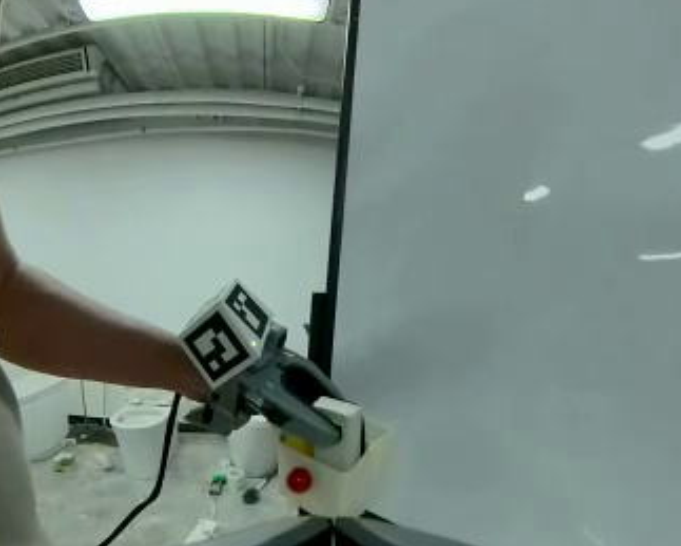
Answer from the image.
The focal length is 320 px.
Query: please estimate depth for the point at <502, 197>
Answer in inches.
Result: 13.2 in.
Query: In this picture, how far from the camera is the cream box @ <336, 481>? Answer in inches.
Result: 11.6 in.
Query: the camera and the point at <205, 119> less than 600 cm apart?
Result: Yes.
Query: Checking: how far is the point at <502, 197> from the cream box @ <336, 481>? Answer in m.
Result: 0.364 m.
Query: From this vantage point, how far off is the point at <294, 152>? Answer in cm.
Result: 266.6 cm.
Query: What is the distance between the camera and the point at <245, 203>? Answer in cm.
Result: 254.3 cm.
